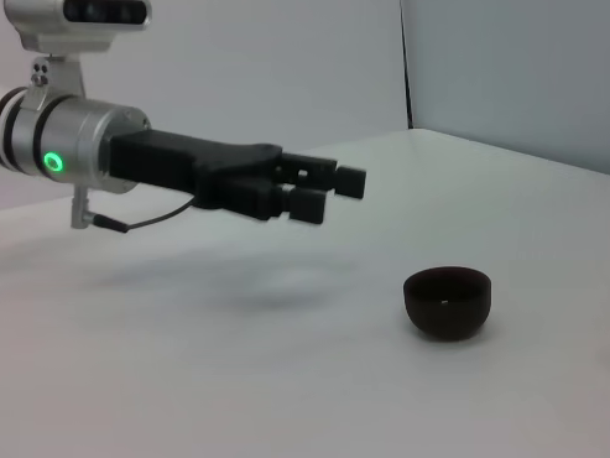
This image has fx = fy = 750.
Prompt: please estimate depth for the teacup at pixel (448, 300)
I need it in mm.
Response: 451 mm

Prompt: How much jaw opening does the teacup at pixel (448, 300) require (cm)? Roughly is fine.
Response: 5 cm

